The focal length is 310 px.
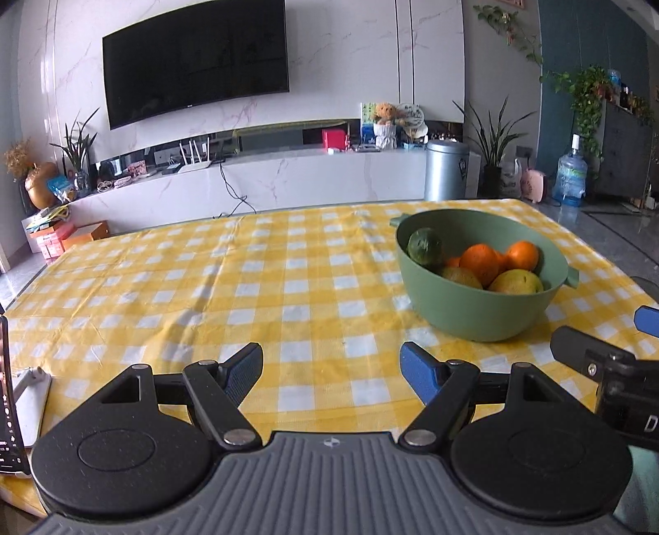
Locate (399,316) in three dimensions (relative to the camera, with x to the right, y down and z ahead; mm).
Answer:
(74, 45, 323)

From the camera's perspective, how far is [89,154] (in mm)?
1569

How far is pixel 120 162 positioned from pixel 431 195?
6.879 ft

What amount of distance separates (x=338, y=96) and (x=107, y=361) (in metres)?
1.874

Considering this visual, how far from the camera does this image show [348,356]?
28.0cm

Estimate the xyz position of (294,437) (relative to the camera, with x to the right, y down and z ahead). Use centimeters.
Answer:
(-0.8, 3.6, 6.1)

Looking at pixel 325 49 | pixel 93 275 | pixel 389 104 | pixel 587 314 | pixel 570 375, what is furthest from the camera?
pixel 389 104

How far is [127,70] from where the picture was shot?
4.146 feet

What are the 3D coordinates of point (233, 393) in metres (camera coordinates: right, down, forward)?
(-0.037, 0.045, 0.106)

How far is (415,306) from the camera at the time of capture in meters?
0.302

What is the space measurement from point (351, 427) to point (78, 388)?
287 millimetres

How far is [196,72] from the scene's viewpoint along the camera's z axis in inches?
54.58

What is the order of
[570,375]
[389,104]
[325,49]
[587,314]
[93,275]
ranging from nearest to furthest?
[570,375], [587,314], [93,275], [325,49], [389,104]

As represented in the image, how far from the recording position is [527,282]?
0.261 meters

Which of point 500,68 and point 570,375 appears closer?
point 570,375

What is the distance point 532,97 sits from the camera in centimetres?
171.6

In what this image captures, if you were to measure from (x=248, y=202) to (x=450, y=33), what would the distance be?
69.66 inches

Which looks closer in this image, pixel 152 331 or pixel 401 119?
pixel 152 331

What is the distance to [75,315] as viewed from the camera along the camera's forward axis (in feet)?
1.093

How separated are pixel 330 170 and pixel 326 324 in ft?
4.971

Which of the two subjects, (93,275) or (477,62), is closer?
(93,275)

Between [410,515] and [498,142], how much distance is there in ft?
7.571

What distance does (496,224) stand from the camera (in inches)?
14.13
